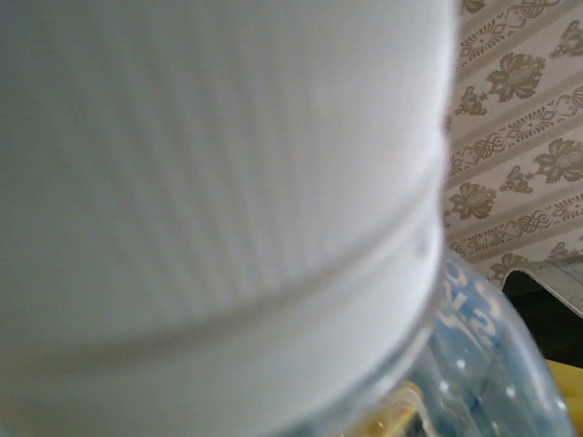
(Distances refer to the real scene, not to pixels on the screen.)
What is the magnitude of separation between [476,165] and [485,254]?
15.4 cm

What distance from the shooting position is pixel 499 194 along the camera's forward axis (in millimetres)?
554

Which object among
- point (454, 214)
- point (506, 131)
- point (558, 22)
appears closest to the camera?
point (558, 22)

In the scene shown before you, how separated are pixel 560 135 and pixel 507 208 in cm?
12.4

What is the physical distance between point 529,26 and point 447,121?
15.2 cm

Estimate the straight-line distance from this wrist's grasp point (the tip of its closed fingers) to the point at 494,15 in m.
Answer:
0.565

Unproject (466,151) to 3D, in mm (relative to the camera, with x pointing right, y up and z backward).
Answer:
(271, 106, -555)

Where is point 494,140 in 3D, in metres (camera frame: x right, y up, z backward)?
(0.301, 0.118, -0.532)

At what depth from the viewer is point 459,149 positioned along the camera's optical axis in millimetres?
559

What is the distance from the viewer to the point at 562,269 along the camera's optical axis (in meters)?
0.547

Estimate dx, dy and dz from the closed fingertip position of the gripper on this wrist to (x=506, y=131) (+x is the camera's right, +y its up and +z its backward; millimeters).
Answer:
(311, 164, -426)

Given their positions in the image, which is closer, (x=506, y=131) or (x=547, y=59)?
(x=547, y=59)

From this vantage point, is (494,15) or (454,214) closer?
(494,15)

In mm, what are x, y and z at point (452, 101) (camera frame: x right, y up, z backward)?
(242, 180, -540)

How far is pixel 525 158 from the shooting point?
1.707ft

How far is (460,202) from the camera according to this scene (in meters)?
0.587

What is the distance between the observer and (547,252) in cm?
54.9

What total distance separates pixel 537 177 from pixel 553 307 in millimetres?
212

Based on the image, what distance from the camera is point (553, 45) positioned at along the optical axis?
1.513 feet

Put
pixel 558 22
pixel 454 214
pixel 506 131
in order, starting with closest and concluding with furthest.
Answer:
pixel 558 22, pixel 506 131, pixel 454 214

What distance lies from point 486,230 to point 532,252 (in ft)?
0.242

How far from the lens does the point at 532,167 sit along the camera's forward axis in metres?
0.520

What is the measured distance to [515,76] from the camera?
49.1 cm

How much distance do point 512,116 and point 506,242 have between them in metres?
0.201
